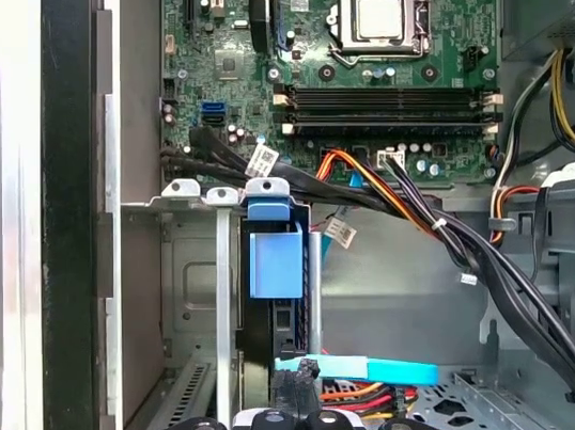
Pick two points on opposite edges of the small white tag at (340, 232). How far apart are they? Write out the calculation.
Physical size ≈ 1.9 cm
Opposite edges: (328, 224), (352, 240)
Size in pixels = √((352 − 328)² + (240 − 224)²) = 29 px
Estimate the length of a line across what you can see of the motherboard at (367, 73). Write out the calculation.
Physical size ≈ 24.5 cm
Opposite edges: (164, 73), (497, 73)
Size in pixels = 497 − 164 = 333 px
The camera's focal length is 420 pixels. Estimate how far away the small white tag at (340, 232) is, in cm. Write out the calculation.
Depth = focal length × physical size ÷ size in pixels = 420 × 1.9 ÷ 29 = 27.5 cm
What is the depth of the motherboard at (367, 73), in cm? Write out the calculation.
Depth = focal length × physical size ÷ size in pixels = 420 × 24.5 ÷ 333 = 30.9 cm
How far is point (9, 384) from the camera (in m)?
0.331
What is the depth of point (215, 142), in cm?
25.3
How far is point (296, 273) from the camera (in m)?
0.170
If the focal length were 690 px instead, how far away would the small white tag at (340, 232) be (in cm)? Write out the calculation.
Depth = focal length × physical size ÷ size in pixels = 690 × 1.9 ÷ 29 = 45.2 cm
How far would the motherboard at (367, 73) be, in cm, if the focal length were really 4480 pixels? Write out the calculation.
Depth = focal length × physical size ÷ size in pixels = 4480 × 24.5 ÷ 333 = 329.6 cm
